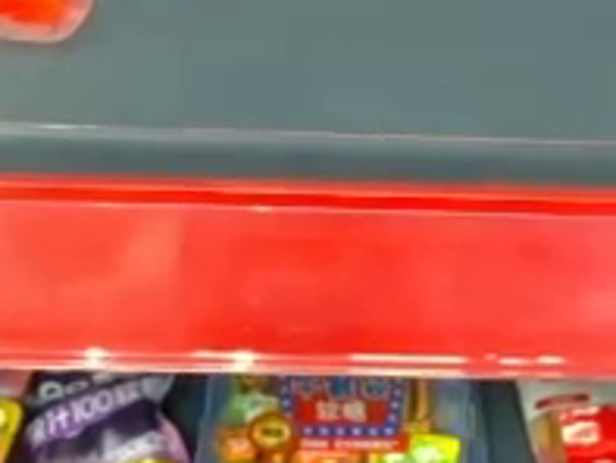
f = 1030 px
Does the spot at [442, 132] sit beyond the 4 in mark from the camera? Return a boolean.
True
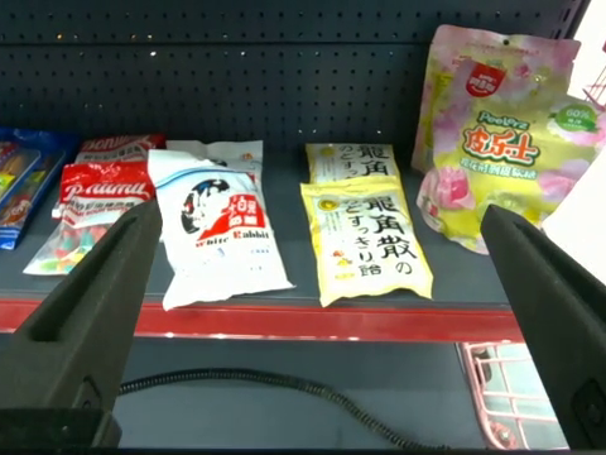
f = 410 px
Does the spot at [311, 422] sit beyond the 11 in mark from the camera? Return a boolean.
True
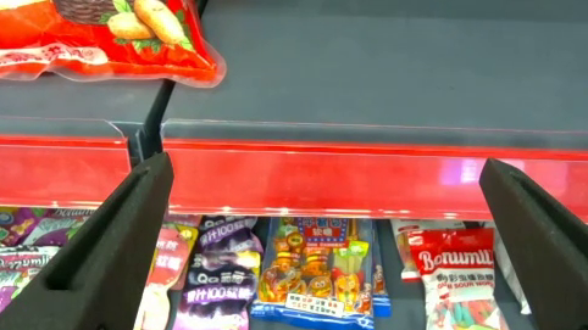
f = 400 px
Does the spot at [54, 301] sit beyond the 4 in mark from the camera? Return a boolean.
False
